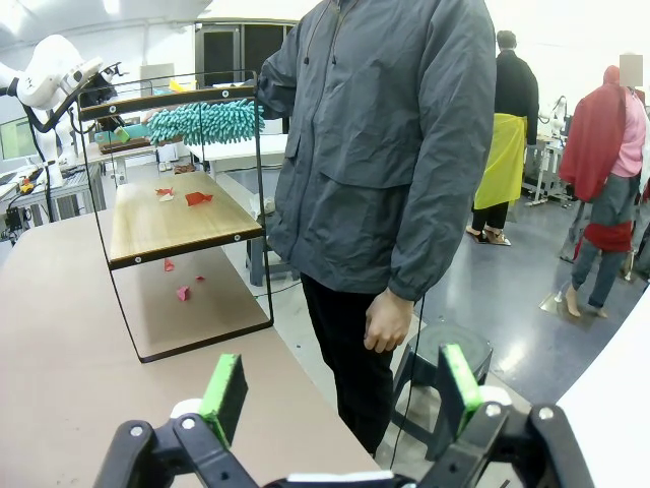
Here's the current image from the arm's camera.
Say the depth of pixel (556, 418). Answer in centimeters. Approx. 8.0 centimeters.
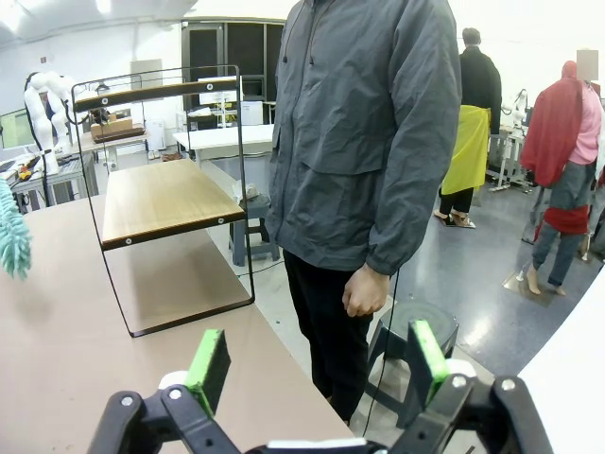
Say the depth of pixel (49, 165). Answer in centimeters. Approx. 186.6 centimeters.
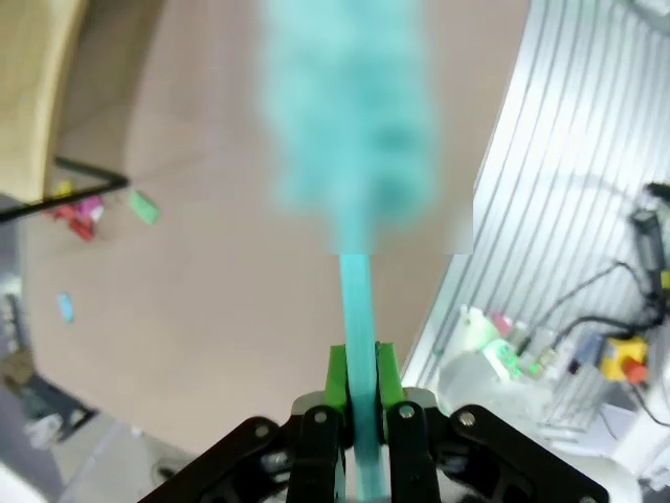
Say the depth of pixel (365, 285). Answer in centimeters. Approx. 11.8 centimeters.
